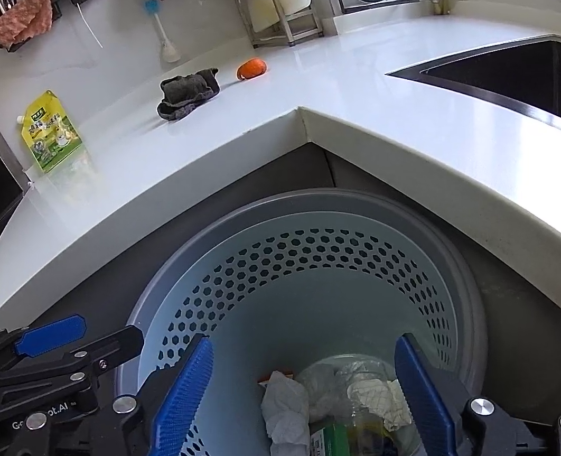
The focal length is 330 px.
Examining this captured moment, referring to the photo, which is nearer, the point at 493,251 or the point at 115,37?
the point at 493,251

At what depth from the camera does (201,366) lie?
102mm

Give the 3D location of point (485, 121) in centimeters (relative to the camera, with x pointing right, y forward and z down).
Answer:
(12.7, 16.9, -7.2)

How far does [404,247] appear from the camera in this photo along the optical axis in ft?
0.770

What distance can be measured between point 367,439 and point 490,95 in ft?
1.243

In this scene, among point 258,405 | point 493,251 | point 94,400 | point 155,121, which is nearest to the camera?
point 94,400

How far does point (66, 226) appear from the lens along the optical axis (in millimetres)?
274

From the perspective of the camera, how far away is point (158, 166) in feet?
0.922

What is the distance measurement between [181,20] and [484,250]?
2.623 ft

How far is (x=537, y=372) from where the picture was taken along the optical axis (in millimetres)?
139

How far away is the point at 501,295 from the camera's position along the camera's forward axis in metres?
0.158

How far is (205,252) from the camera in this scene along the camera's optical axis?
11.70 inches

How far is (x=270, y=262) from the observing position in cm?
32.6

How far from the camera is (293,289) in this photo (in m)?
0.346

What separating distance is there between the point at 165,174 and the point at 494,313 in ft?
0.875

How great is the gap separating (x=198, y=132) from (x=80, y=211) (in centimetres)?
14.5

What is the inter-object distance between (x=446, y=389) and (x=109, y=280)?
28.8cm

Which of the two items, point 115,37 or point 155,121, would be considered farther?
point 115,37

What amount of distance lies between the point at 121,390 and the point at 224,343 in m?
0.146

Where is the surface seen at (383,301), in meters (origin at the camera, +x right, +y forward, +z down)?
(0.101, 0.302, 0.071)

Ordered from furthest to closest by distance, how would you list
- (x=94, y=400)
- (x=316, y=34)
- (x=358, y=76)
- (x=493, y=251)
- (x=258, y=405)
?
(x=316, y=34)
(x=258, y=405)
(x=358, y=76)
(x=493, y=251)
(x=94, y=400)

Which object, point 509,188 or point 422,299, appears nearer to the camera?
point 509,188

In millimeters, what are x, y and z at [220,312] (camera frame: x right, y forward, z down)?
(-63, 323, 85)
